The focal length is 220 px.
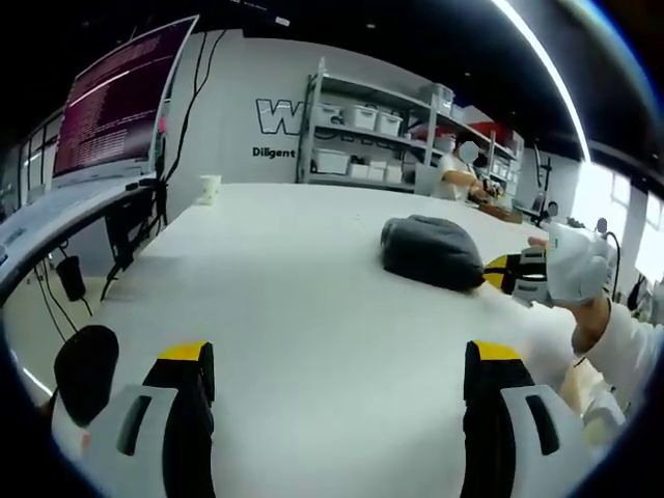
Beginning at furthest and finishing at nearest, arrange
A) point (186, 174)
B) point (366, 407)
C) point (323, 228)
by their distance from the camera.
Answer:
1. point (186, 174)
2. point (323, 228)
3. point (366, 407)

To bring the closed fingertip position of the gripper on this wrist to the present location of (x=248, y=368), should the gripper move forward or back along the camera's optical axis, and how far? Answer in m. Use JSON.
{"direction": "forward", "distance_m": 0.021}

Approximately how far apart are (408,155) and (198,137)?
2.915 meters

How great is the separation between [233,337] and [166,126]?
274.5 cm

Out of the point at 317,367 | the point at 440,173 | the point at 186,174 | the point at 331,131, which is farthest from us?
the point at 331,131

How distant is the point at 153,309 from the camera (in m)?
0.172

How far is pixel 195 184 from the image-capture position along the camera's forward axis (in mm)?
2168

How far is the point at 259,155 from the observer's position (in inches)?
93.97

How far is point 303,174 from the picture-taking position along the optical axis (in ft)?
7.327

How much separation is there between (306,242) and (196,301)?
228 mm

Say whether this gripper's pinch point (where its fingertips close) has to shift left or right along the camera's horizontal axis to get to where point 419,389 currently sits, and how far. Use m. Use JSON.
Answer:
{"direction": "right", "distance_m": 0.070}

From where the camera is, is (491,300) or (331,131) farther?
(331,131)

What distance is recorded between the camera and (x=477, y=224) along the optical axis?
80.9 centimetres

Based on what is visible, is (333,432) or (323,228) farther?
(323,228)

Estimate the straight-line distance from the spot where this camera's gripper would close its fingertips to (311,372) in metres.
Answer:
0.058

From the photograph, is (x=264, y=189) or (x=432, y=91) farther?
(x=432, y=91)

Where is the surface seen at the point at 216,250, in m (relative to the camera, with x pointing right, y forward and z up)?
(-0.195, 0.321, -0.003)

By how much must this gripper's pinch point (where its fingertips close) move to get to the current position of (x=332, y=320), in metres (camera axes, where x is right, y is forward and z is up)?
(-0.001, 0.092, -0.022)

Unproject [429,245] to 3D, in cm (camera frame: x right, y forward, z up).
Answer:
(13.4, 29.9, 0.5)

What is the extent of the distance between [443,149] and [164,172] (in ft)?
12.028

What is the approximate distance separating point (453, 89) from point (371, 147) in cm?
218.2

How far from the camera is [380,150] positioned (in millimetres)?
2893

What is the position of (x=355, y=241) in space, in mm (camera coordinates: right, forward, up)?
(37, 428, 15)

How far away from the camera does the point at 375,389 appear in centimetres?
14.3

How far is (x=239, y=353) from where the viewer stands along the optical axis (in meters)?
0.157

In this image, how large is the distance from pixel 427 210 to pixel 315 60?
2.632 m

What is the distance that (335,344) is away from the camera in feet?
0.607
